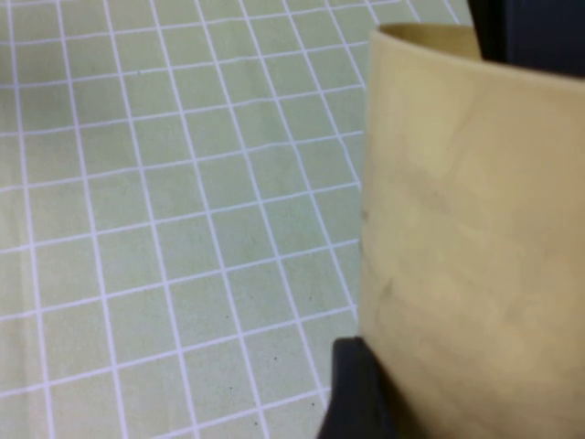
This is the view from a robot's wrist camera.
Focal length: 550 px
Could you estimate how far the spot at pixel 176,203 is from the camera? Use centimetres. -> 41.6 centimetres
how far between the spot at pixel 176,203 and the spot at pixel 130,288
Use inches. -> 2.9 inches
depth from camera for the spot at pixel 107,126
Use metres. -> 0.445 metres
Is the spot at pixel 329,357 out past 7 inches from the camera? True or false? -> true
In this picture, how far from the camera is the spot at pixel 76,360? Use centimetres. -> 35.1 centimetres
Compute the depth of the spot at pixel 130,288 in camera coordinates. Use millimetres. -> 379 millimetres
